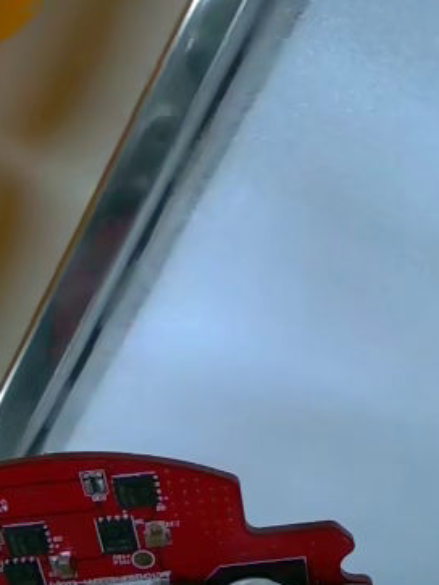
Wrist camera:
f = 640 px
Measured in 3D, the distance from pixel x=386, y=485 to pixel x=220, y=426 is 6.7 centimetres.
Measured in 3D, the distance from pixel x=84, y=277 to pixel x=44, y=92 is 5.6 centimetres.
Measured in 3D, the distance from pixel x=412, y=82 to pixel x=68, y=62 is 9.9 centimetres.
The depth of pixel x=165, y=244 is 19.8 centimetres.
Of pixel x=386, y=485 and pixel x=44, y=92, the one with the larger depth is pixel x=386, y=485.
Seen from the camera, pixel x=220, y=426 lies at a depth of 22.0 centimetres.
